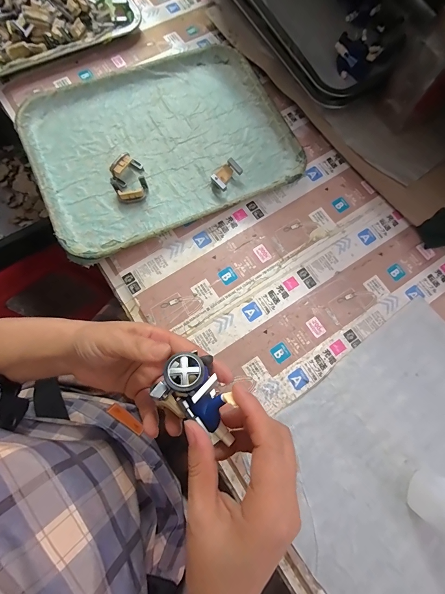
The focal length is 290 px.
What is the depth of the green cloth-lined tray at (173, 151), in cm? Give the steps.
Edge pixels: (39, 189), (268, 96)
Physical span ~ 34.4 cm
Span in the image = sqrt((268 - 39)**2 + (189 - 96)**2) = 247 px
Depth = focal length * physical span / span in the image = 290 * 34.4 / 247 = 40.4 cm
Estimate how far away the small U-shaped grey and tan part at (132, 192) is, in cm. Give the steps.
Edge pixels: (112, 186), (148, 186)
Physical span ~ 4.7 cm
Span in the image = 148 - 112 = 36 px
Depth = focal length * physical span / span in the image = 290 * 4.7 / 36 = 37.9 cm
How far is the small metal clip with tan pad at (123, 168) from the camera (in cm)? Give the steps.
Edge pixels: (113, 179), (136, 160)
Physical span ~ 4.0 cm
Span in the image = sqrt((136 - 113)**2 + (179 - 160)**2) = 30 px
Depth = focal length * physical span / span in the image = 290 * 4.0 / 30 = 38.7 cm
